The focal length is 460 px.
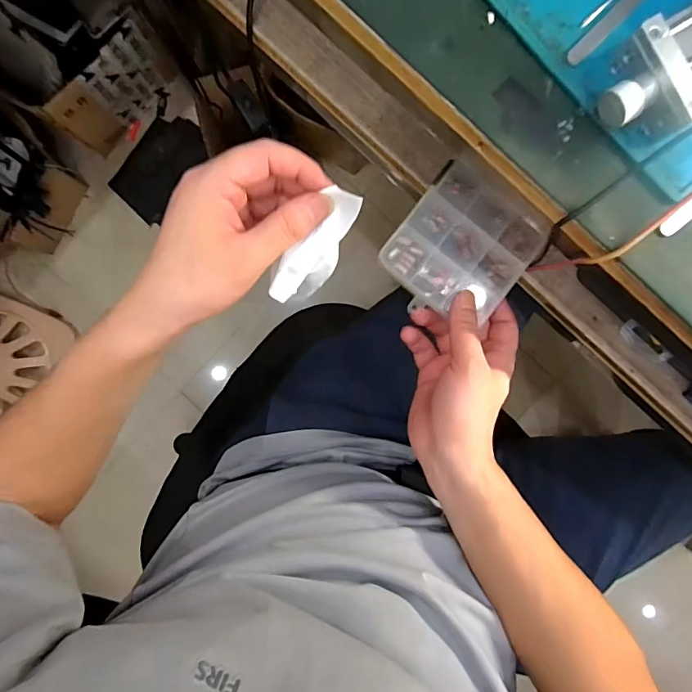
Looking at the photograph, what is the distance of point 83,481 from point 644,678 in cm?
43.0

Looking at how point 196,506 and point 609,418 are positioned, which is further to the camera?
point 609,418

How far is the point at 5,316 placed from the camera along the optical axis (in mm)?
974

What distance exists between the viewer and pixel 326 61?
0.404m

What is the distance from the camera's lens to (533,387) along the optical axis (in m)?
1.098

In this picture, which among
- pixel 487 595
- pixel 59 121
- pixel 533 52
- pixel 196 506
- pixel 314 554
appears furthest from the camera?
pixel 59 121

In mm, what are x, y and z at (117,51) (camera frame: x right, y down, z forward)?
(-400, -516, 804)

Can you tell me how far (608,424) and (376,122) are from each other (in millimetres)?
888

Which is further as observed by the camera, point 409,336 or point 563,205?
point 409,336

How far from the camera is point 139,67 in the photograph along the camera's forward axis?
874 mm

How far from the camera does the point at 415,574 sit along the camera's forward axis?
320 millimetres

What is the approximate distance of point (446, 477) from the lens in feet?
1.083

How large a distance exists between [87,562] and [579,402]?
3.668ft

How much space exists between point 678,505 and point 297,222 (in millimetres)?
549

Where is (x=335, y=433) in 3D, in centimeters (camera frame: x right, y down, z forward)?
(-1.0, 8.6, 45.4)

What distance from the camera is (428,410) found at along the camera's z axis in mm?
340

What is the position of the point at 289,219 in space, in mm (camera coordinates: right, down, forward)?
(-32, -72, 262)

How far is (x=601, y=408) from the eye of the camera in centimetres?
101.4

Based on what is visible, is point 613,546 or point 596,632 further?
point 613,546

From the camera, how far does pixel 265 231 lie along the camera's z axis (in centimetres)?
25.6

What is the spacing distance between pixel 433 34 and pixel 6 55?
37.22 inches

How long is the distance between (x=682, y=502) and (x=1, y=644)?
0.637m

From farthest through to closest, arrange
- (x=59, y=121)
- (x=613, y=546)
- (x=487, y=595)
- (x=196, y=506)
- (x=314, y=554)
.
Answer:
(x=59, y=121)
(x=613, y=546)
(x=196, y=506)
(x=487, y=595)
(x=314, y=554)
